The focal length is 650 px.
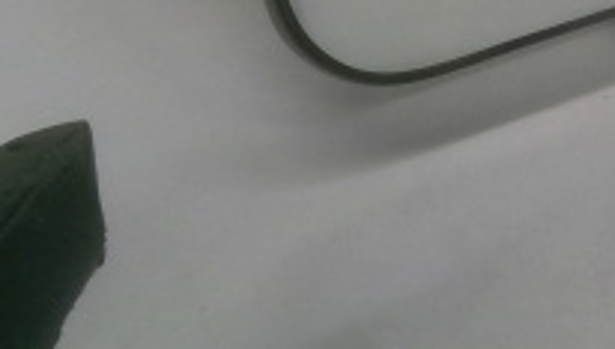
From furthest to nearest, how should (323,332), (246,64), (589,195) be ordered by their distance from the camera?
1. (246,64)
2. (589,195)
3. (323,332)

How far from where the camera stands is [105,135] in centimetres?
18.7

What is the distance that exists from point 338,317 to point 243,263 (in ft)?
0.09

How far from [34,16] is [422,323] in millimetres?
161

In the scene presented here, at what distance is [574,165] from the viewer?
182 millimetres

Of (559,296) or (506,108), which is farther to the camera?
(506,108)

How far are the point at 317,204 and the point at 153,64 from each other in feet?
0.24

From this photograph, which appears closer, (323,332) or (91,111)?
(323,332)

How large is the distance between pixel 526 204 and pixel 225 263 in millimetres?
81

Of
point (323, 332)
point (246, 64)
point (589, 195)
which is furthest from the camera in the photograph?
point (246, 64)

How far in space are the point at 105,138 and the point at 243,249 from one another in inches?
2.16

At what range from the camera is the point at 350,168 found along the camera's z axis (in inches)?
7.12

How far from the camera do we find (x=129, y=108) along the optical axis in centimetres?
19.3

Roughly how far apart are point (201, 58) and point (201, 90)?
0.01 metres

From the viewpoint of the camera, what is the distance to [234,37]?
21.3cm

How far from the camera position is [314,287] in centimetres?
16.0

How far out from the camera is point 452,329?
6.06 inches

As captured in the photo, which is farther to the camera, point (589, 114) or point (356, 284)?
point (589, 114)

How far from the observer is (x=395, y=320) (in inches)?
6.11

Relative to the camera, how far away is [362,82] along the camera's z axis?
6.36 inches

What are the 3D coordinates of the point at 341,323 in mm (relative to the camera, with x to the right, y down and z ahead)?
(8, 34, 154)

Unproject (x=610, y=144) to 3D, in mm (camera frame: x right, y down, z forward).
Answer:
(88, -9, 186)

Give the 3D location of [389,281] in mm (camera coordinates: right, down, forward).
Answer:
(20, 26, 161)
